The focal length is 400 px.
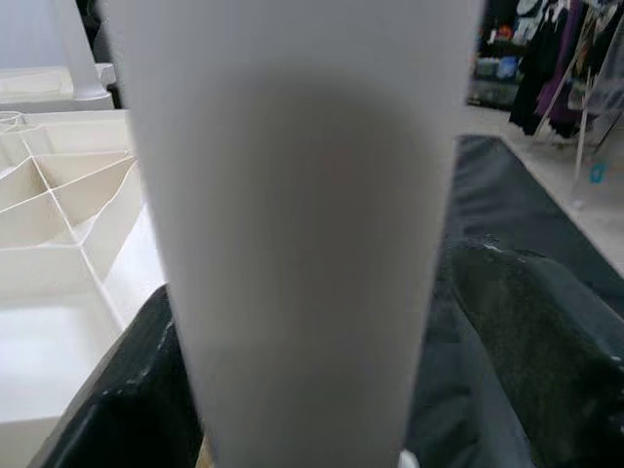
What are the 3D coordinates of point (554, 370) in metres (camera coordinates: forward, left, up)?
(0.061, -0.036, -0.023)

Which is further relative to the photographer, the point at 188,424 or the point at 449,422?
the point at 449,422

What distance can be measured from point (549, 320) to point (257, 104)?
0.178 feet

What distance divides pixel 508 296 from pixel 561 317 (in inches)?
0.47

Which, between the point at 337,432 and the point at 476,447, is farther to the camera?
the point at 476,447

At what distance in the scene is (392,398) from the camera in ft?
0.20

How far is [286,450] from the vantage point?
2.50 inches

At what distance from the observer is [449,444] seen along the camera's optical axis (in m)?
0.20

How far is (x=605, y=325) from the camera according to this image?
0.190 ft

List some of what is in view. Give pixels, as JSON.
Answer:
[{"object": "leg", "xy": [293, 234]}]

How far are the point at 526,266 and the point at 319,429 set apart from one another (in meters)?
0.04

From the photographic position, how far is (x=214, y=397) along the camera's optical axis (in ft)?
0.20

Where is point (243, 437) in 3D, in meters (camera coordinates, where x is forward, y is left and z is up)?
(0.064, 0.012, -0.035)

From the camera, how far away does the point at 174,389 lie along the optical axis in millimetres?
61

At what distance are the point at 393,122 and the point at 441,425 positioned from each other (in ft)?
0.67

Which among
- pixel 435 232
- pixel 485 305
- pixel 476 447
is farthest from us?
pixel 476 447

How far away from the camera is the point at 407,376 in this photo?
63 mm

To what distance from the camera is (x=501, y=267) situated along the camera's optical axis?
0.08m
